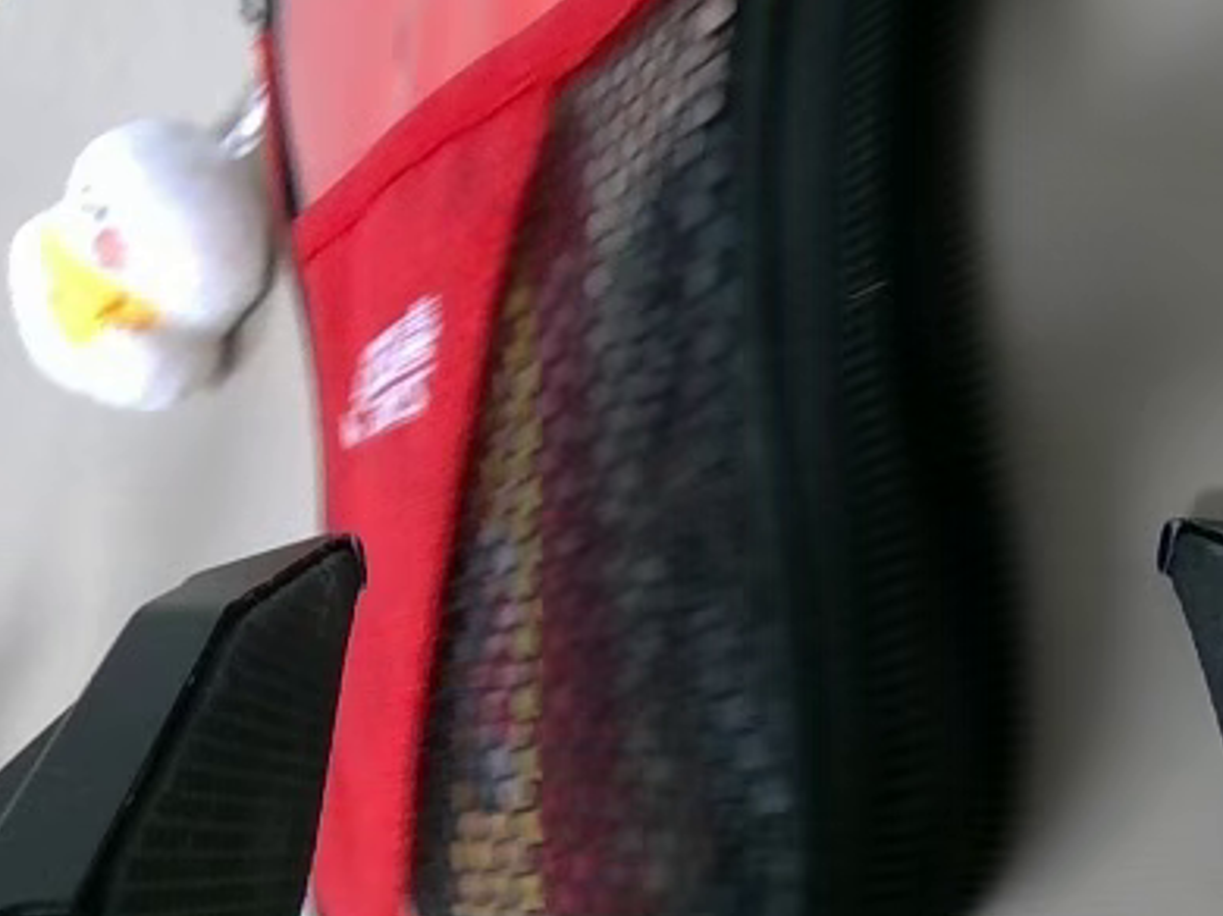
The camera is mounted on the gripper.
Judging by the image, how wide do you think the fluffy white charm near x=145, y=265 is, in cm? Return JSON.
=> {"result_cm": 4.5}
